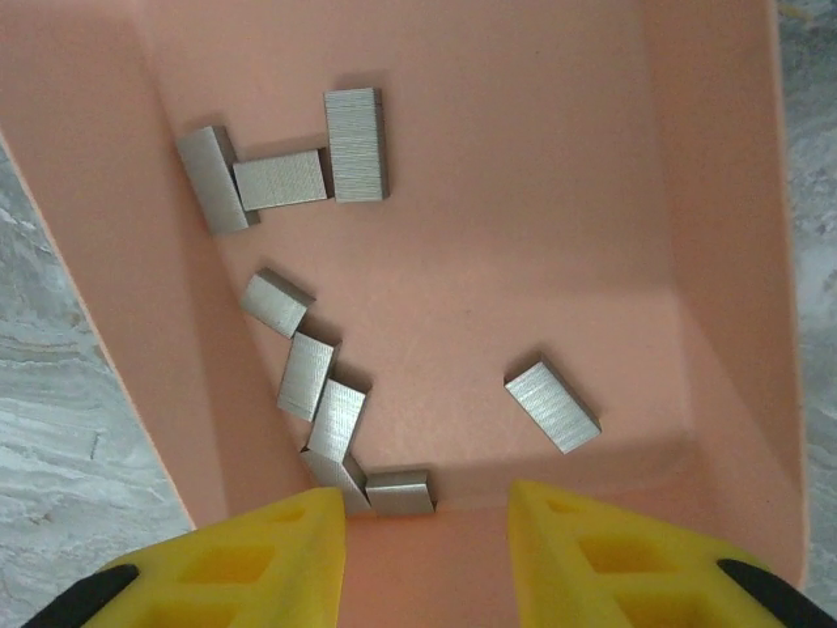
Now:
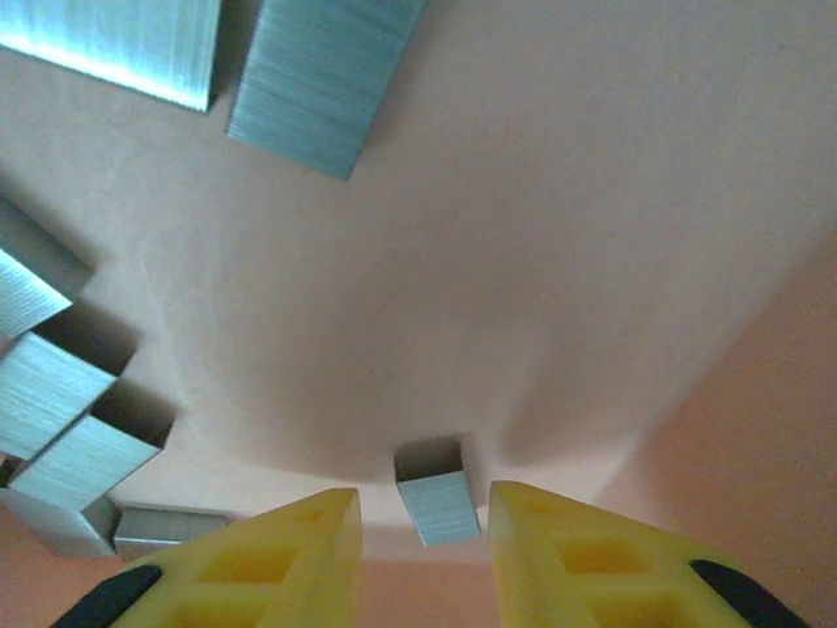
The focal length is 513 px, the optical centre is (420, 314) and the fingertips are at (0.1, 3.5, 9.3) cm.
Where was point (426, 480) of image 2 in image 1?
[523, 373]
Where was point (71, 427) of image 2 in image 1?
[323, 390]
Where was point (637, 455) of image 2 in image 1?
[683, 304]
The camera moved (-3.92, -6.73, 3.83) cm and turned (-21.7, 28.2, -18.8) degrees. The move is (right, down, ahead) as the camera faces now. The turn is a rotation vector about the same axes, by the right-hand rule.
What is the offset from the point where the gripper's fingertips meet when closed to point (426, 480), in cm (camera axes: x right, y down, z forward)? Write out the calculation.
In image 1: (523, 373)
Lens distortion: small
With the camera's turn undone = (523, 373) rotated by (21.7, -28.2, 18.8) degrees = (274, 162)
Shift in y = 162 - 480 = -318 px
Pixels from centre = 162 - 314 = -152 px
Depth = (focal length * move down - pixels from centre * move ahead) / shift = (513 * (-6.73) - (-152) * 3.83) / (-318) = (-3452.49 - (-582.16)) / (-318) = -2870.33 / (-318) = 9.0 cm
Right of the camera = (x - centre x) * depth / focal length = (426 - 420) * 9.0 / 513 = 0.1 cm
Down from the camera = (y - centre y) * depth / focal length = (480 - 314) * 9.0 / 513 = 2.9 cm
From the fingertips = (right, down, depth) - fingertips = (0.1, 2.9, 9.0) - (0.1, 3.5, 9.3) = (0.0, -0.6, -0.3) cm
Would closing now pinch that exact spot? yes
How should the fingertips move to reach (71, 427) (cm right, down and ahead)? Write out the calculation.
In image 1: (323, 390)
Lens distortion: small
With the camera's turn undone = (323, 390) rotated by (21.7, -28.2, 18.8) degrees = (8, 87)
Shift in y = 87 - 427 = -340 px
Pixels from centre = 87 - 314 = -227 px
Depth = (focal length * move down - pixels from centre * move ahead) / shift = (513 * (-6.73) - (-227) * 3.83) / (-340) = (-3452.49 - (-869.41)) / (-340) = -2583.08 / (-340) = 7.6 cm
Right of the camera = (x - centre x) * depth / focal length = (71 - 420) * 7.6 / 513 = -5.2 cm
Down from the camera = (y - centre y) * depth / focal length = (427 - 314) * 7.6 / 513 = 1.7 cm
From the fingertips = (right, down, depth) - fingertips = (-5.2, 1.7, 7.6) - (0.1, 3.5, 9.3) = (-5.3, -1.8, -1.7) cm
Would closing now pinch that exact spot? no
